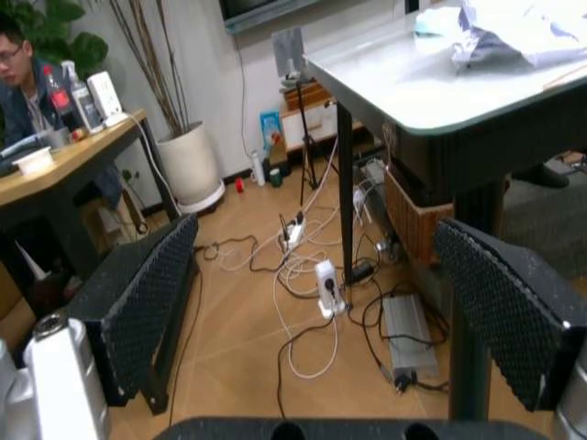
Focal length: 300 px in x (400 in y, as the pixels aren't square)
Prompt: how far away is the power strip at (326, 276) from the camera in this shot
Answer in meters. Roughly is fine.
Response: 1.2

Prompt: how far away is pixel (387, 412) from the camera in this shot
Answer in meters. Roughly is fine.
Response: 0.9

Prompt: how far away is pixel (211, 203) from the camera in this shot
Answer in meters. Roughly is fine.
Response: 2.3

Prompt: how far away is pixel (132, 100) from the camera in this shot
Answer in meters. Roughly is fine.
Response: 2.5

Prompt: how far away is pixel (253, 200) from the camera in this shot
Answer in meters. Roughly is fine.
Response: 2.3

